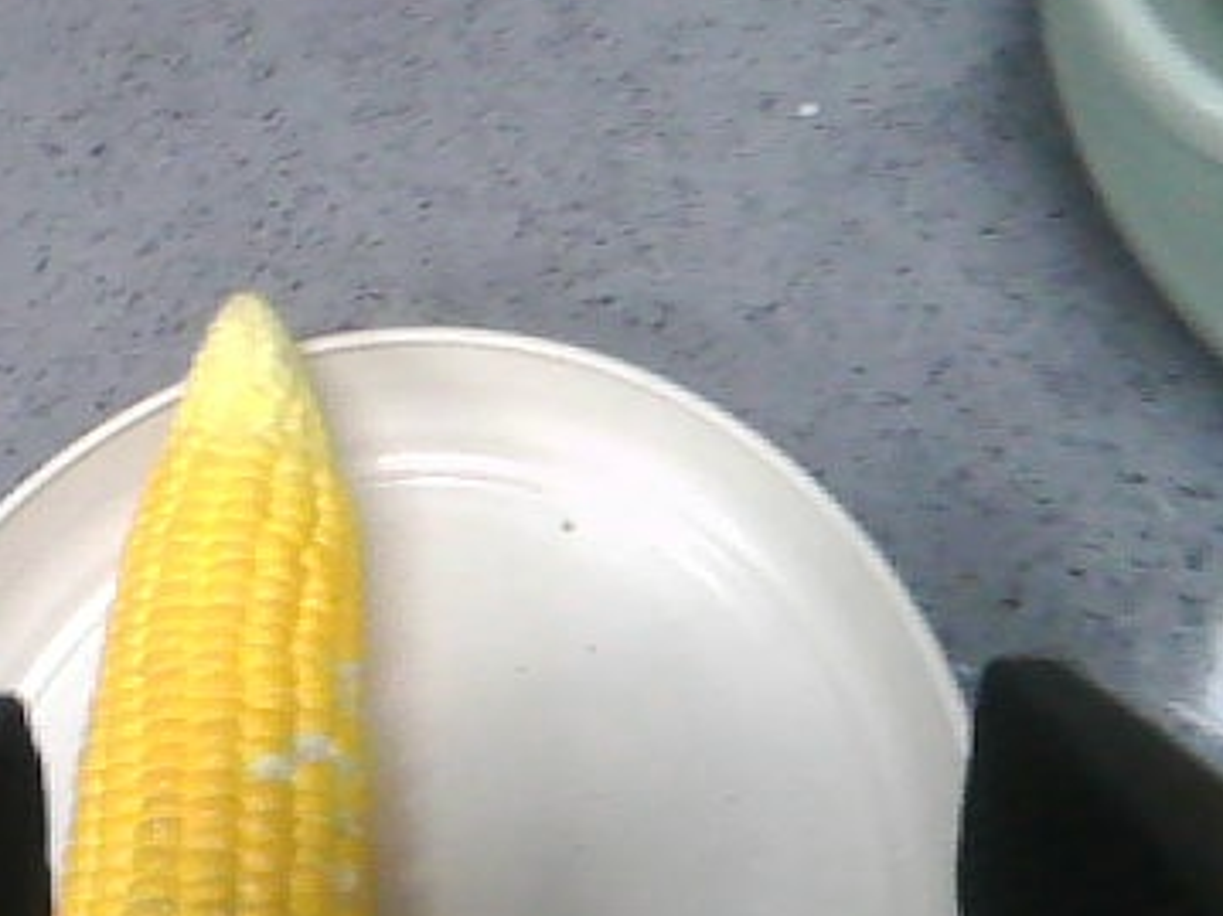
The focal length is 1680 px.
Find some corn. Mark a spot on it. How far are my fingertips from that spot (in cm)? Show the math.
Where the fingertips would meet: pixel (508, 776), depth ≈ 12.0 cm
Corn: pixel (212, 910), depth ≈ 24.3 cm
Ahead = object depth − fingertip depth = 24.3 − 12.0 = 12.3 cm
Right of the fingertips ≈ -4.2 cm
Down from the fingertips ≈ 5.0 cm
Total distance = √(ahead² + right² + down²) = √(12.3² + (-4.2)² + 5.0²) = 13.9 cm
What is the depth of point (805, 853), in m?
0.279
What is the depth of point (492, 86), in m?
0.365
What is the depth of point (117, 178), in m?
0.366
